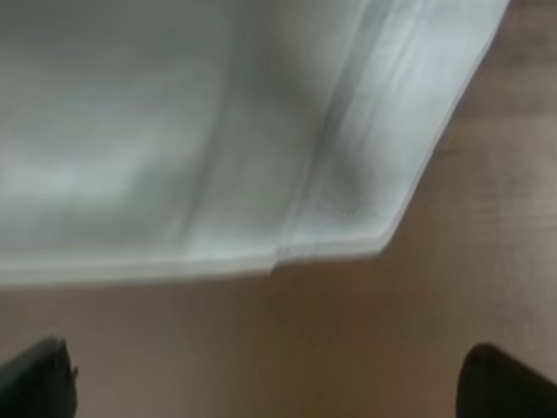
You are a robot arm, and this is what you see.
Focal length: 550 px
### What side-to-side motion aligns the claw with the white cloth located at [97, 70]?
3.3 centimeters to the left

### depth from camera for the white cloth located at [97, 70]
10.9 centimeters

